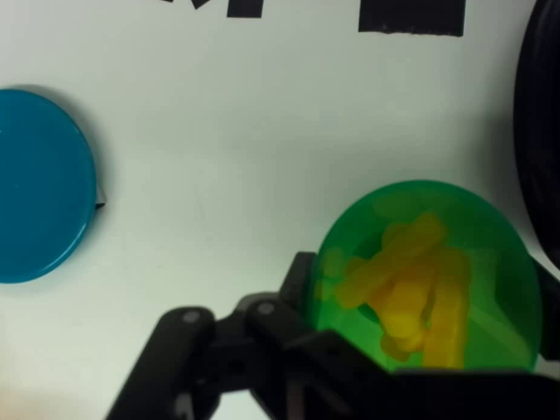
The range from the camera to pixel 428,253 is one hundred forty-five millimetres.
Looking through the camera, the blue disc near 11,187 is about two hundred forty-four millimetres away.
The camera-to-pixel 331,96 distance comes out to two hundred sixteen millimetres.
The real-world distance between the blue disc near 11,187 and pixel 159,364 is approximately one hundred eighty-nine millimetres.
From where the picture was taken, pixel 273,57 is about two hundred twenty-two millimetres away.
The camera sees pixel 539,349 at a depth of one hundred thirty-two millimetres.
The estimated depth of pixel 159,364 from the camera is ninety-eight millimetres.
